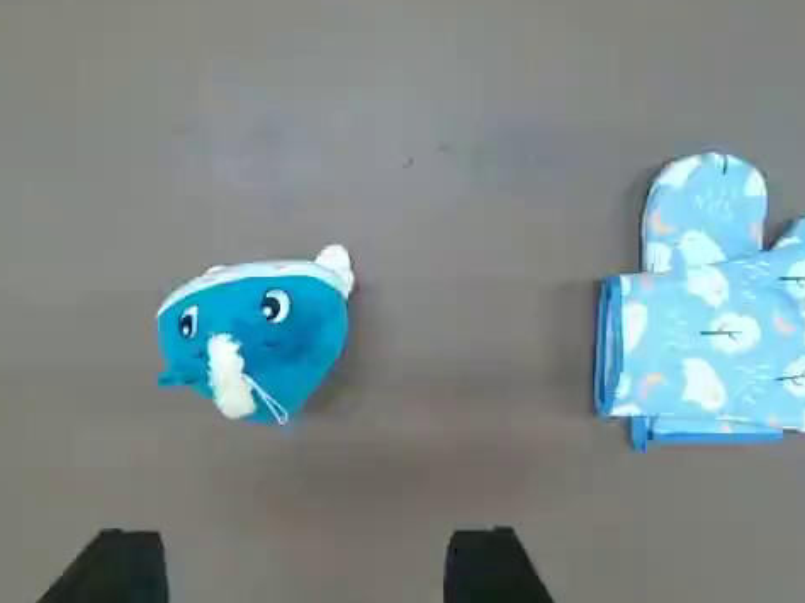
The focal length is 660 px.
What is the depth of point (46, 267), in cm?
61.3
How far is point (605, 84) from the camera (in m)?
0.582
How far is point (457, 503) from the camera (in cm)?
64.2
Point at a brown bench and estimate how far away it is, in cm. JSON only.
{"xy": [367, 78], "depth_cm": 58.4}
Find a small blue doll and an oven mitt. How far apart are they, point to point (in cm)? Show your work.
Small blue doll: at (257, 338), depth ≈ 43.2 cm
Oven mitt: at (731, 332), depth ≈ 57.2 cm
Difference across the image ≈ 39.4 cm
Depth difference = 57.2 - 43.2 = 14.0 cm
Distance = √(difference across the image² + depth difference²) = √(39.4² + 14.0²) = 41.8 cm
